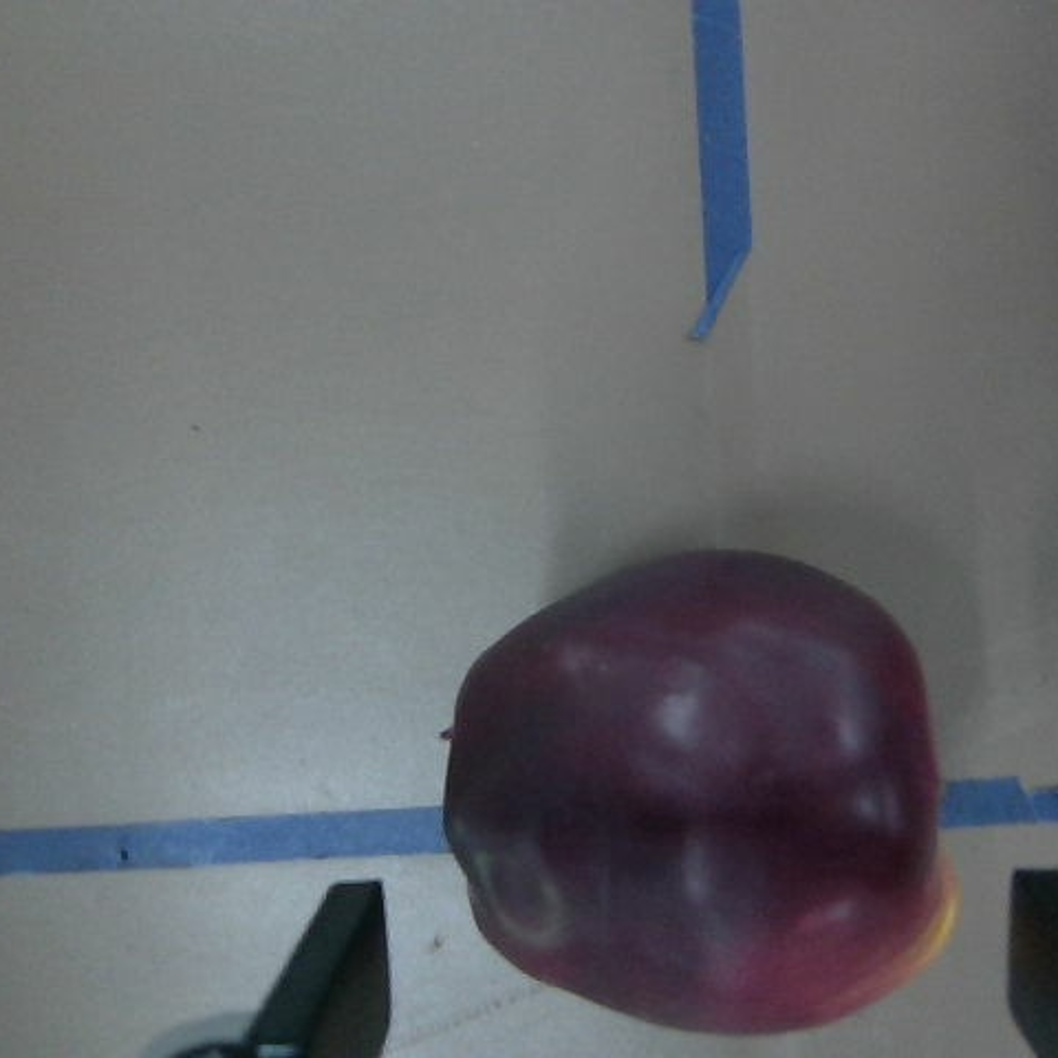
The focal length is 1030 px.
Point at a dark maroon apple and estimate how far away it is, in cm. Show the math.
Pixel: (691, 787)
Opposite edges: (448, 832), (935, 763)
Apparent size = √((935 − 448)² + (832 − 763)²) = 492 px
True size ≈ 7.7 cm
Depth = focal length × true size ÷ apparent size = 1030 × 7.7 ÷ 492 = 16.1 cm
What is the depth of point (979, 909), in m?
0.211
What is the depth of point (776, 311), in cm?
21.0
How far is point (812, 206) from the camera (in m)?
0.209
